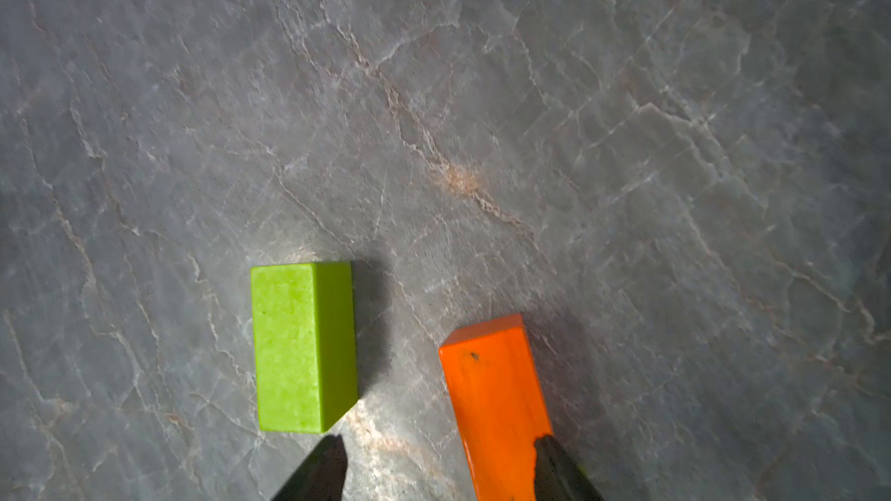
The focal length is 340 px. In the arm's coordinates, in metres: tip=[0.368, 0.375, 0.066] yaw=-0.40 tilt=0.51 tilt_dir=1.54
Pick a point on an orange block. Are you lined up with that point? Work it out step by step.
Orange block: at (487, 359)
Going straight down, the gripper lands at: (447, 423)
Error right in the picture ≈ 0.013 m
Error up in the picture ≈ 0.021 m
Picture right, in the arm's axes = (cos(yaw), sin(yaw)) = (cos(-0.40), sin(-0.40)) = (0.921, -0.389)
Picture up, in the arm's axes = (-sin(yaw), cos(yaw)) = (0.389, 0.921)
Move = error right * picture right + error up * picture up = 0.013 * (0.921, -0.389) + 0.021 * (0.389, 0.921) = (0.020, 0.014) m
Goal = tip + move = (0.368, 0.375) + (0.020, 0.014) = (0.388, 0.389) m
Distance to move = sqrt(0.020^2 + 0.014^2) = 0.024 m
Lined up (within 0.02 m)? 0.024 >= 0.02, so no
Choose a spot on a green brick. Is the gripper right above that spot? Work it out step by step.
Green brick: at (303, 294)
Going straight down, the gripper lands at: (447, 423)
Error right in the picture ≈ -0.054 m
Error up in the picture ≈ 0.040 m
Picture right, in the arm's axes = (cos(yaw), sin(yaw)) = (cos(-0.40), sin(-0.40)) = (0.921, -0.389)
Picture up, in the arm's axes = (-sin(yaw), cos(yaw)) = (0.389, 0.921)
Move = error right * picture right + error up * picture up = -0.054 * (0.921, -0.389) + 0.040 * (0.389, 0.921) = (-0.034, 0.058) m
Goal = tip + move = (0.368, 0.375) + (-0.034, 0.058) = (0.334, 0.433) m
Distance to move = sqrt((-0.034)^2 + 0.058^2) = 0.067 m
Lined up (within 0.02 m)? 0.067 >= 0.02, so no
